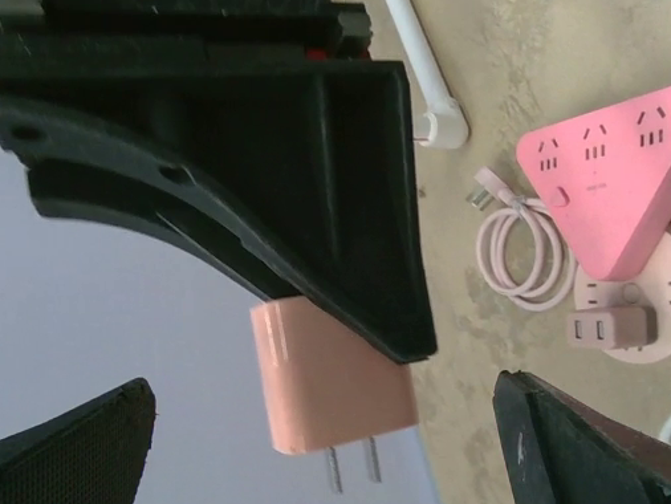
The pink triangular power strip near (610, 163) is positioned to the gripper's right.
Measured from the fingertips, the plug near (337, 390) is 0.008 m away.
